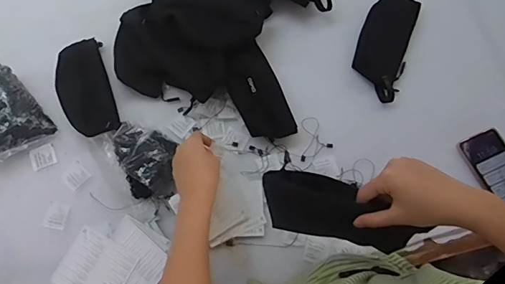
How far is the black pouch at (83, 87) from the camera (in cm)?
75.4
